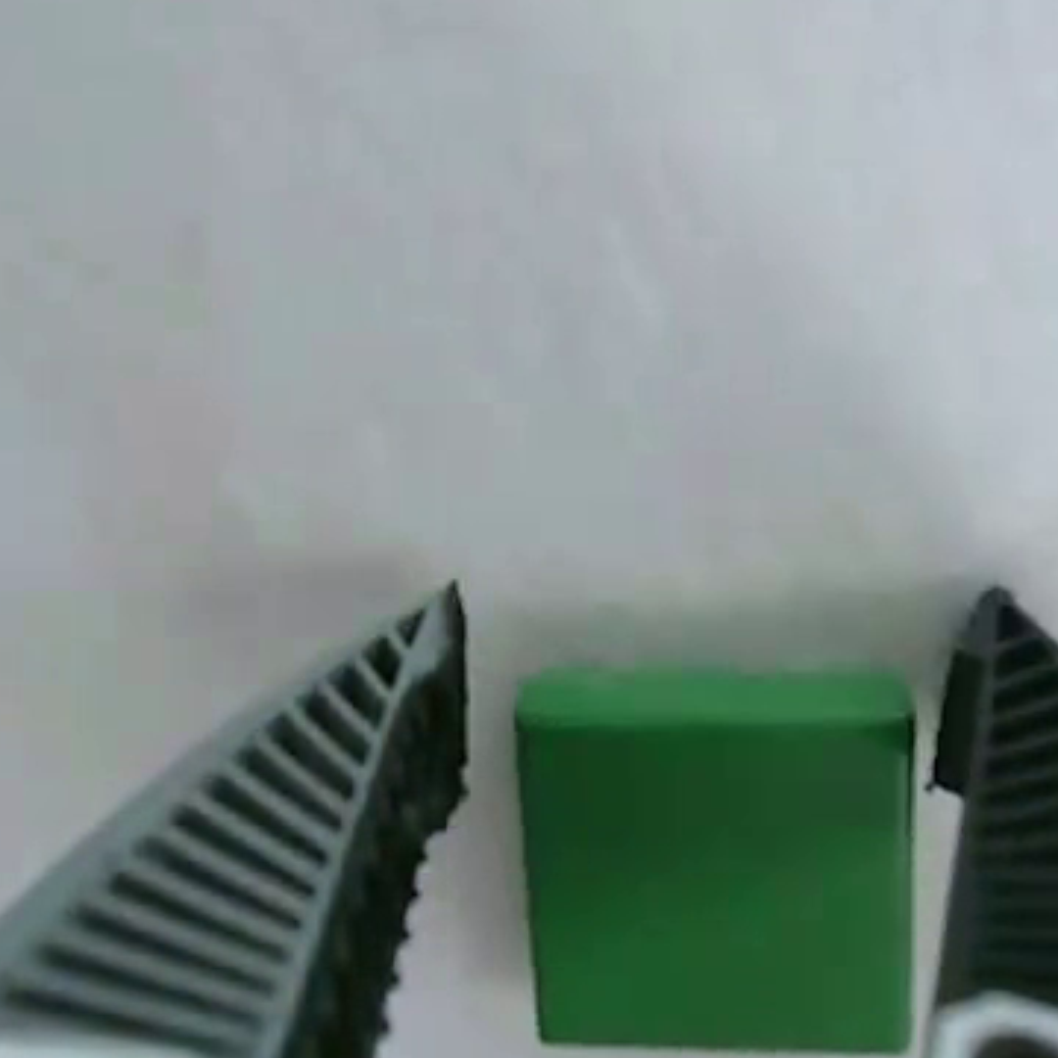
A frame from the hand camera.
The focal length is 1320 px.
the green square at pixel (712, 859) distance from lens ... 11.9 centimeters
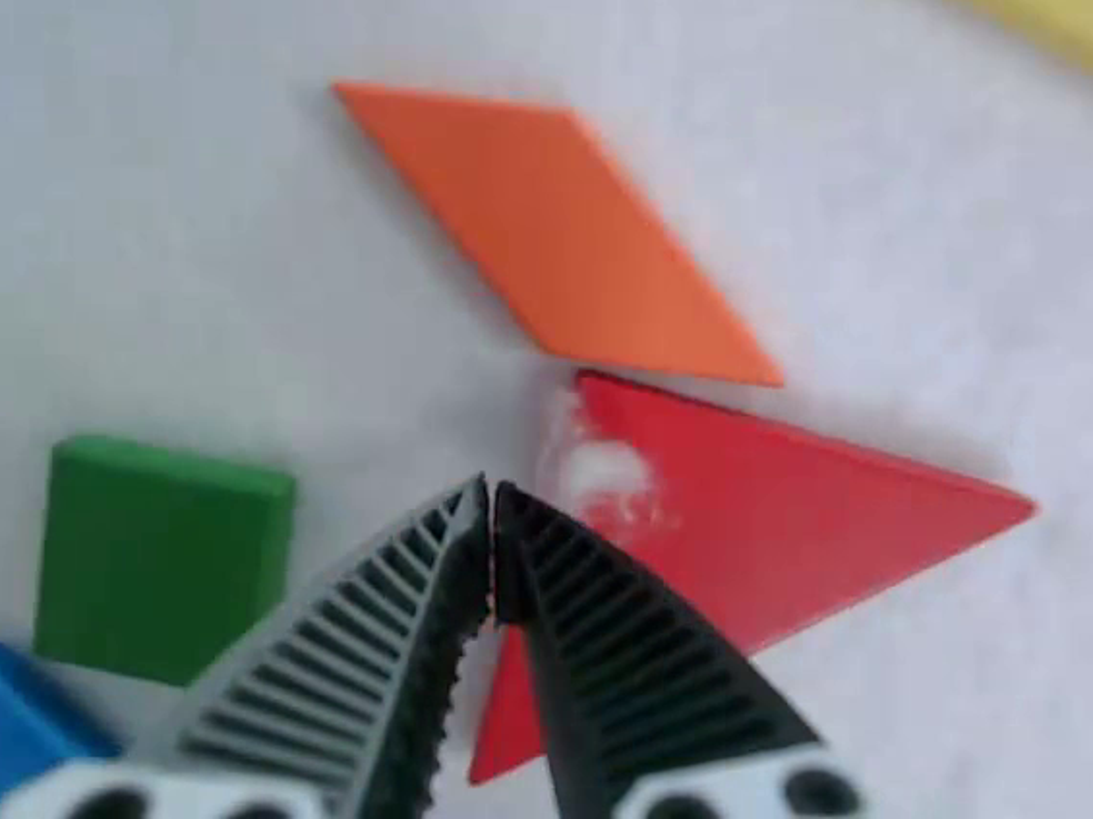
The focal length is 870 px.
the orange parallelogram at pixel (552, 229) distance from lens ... 12.5 centimeters
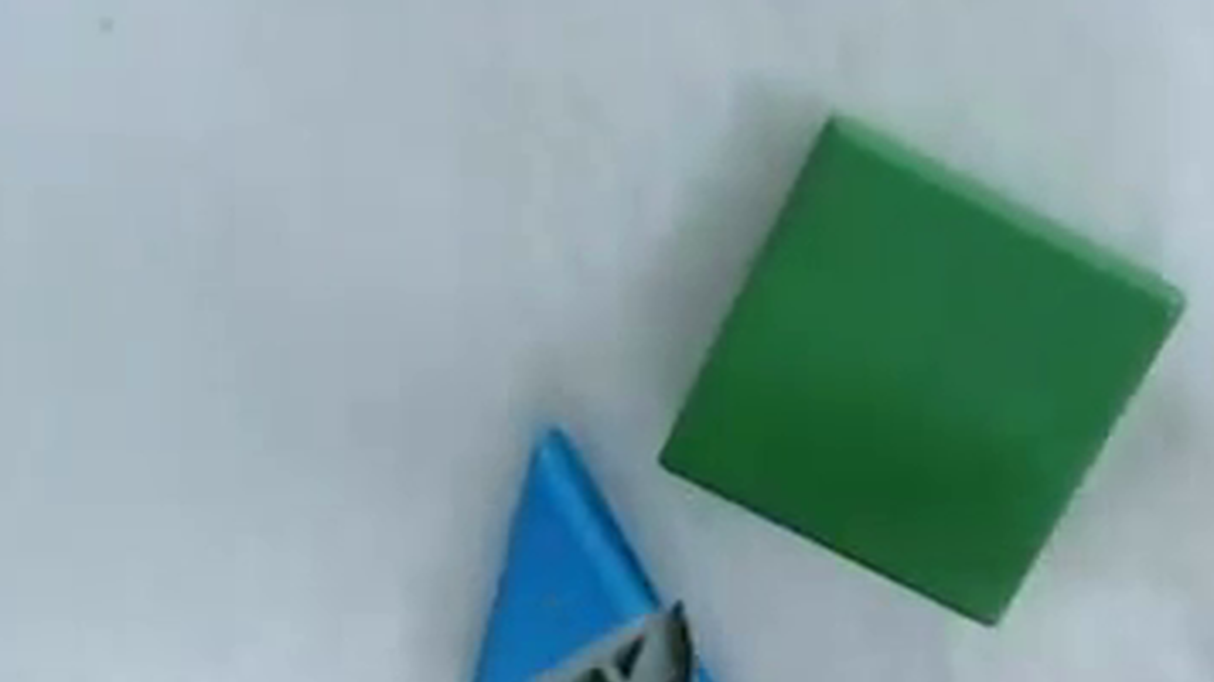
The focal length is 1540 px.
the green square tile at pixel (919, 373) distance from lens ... 13.8 centimeters
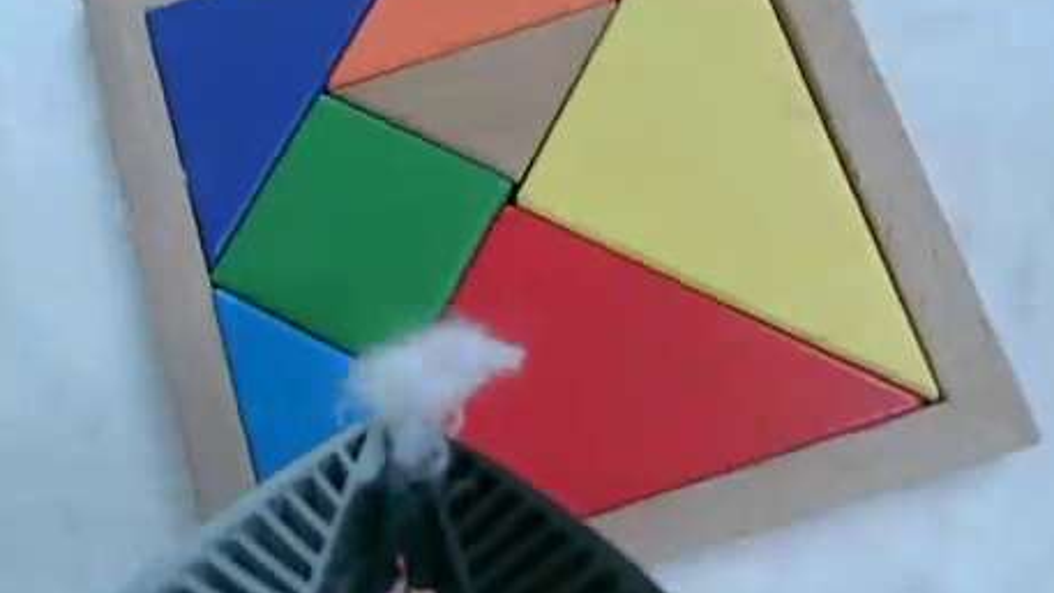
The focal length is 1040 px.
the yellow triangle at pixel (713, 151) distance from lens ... 16.4 centimeters
